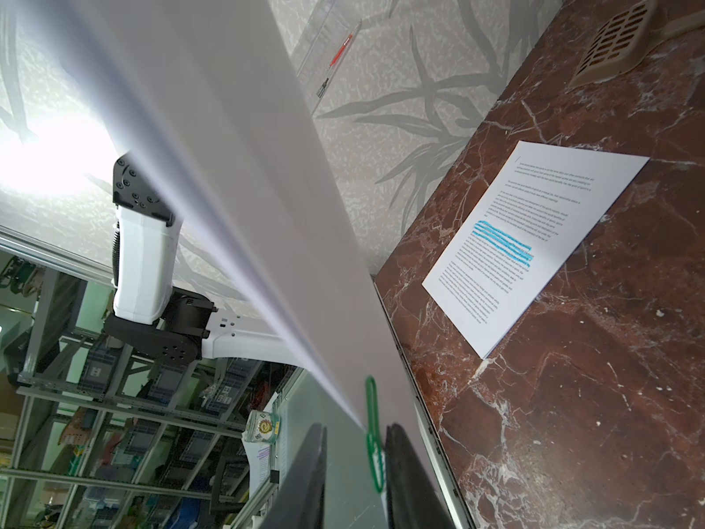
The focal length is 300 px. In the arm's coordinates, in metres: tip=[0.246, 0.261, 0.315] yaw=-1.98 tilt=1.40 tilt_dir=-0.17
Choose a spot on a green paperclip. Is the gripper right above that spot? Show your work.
Green paperclip: pixel (373, 421)
Spot straight below the gripper: below the picture
Offset right in the picture ≈ 0.012 m
Offset up in the picture ≈ 0.001 m
Picture right, in the arm's axes = (cos(yaw), sin(yaw)) = (cos(-1.98), sin(-1.98)) = (-0.398, -0.917)
Picture up, in the arm's axes = (-sin(yaw), cos(yaw)) = (0.917, -0.398)
Move = offset right × picture right + offset up × picture up = 0.012 × (-0.398, -0.917) + 0.001 × (0.917, -0.398) = (-0.004, -0.011) m
Goal = tip + move = (0.246, 0.261) + (-0.004, -0.011) = (0.242, 0.250) m
Distance to move = √((-0.004)² + (-0.011)²) = 0.012 m
Lined up (within 0.02 m)? 0.012 < 0.02, so yes
